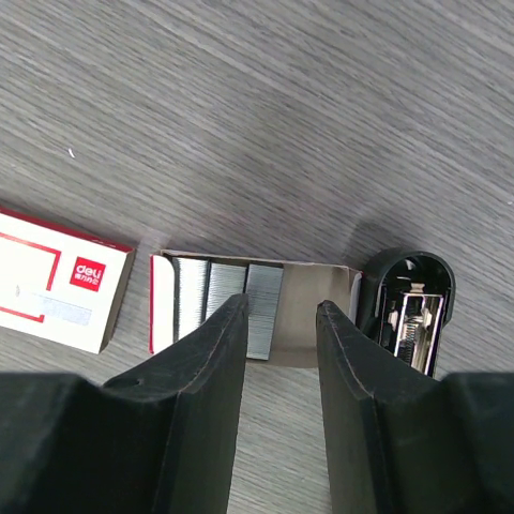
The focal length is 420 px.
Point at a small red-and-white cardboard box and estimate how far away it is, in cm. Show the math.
Location: (24, 273)
Opposite edges: (9, 328), (40, 220)
Span in pixels = sqrt((40 - 9)^2 + (328 - 220)^2) = 112 px
Real span: about 4.0 cm
Depth = focal length * real span / span in pixels = 420 * 4.0 / 112 = 15.0 cm
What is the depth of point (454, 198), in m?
0.156
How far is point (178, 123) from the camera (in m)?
0.145
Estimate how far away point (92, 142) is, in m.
0.144
